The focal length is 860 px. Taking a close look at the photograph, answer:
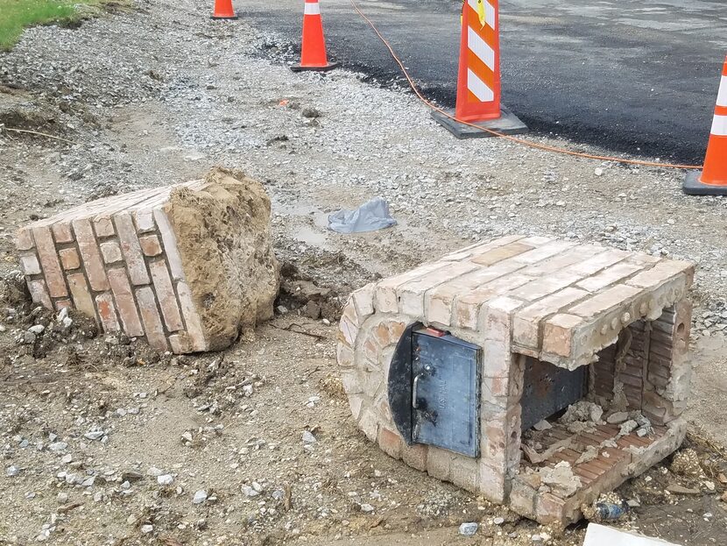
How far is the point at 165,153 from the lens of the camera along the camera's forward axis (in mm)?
7121

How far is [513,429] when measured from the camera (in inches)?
108

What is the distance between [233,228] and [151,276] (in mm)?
441

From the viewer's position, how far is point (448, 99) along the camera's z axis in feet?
26.8

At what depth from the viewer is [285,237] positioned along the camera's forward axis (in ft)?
17.8

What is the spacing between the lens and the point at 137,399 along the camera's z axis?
11.8 feet

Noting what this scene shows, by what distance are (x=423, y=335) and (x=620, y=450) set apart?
83cm

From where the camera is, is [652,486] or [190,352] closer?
[652,486]

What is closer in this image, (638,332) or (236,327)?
(638,332)

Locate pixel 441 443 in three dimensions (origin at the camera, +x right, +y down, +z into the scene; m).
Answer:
(0.26, 0.57, 2.90)

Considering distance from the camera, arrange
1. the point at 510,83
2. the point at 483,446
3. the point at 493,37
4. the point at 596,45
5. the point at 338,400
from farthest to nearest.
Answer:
1. the point at 596,45
2. the point at 510,83
3. the point at 493,37
4. the point at 338,400
5. the point at 483,446

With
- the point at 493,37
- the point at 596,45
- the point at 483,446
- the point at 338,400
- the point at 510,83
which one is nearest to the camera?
the point at 483,446

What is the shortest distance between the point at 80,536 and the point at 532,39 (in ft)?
31.2

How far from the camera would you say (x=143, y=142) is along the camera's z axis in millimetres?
7461

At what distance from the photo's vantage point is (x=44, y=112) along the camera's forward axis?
298 inches

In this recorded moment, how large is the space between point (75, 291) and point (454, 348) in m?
2.05

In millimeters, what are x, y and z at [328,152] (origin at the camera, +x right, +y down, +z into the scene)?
(-279, -966, 6934)

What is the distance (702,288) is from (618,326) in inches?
80.1

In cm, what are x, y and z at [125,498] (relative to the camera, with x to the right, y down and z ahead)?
(-82, 78, 298)

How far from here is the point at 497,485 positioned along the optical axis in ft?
9.23

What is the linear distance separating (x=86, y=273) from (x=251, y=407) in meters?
1.04

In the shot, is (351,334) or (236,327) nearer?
(351,334)

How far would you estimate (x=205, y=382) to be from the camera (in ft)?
12.1
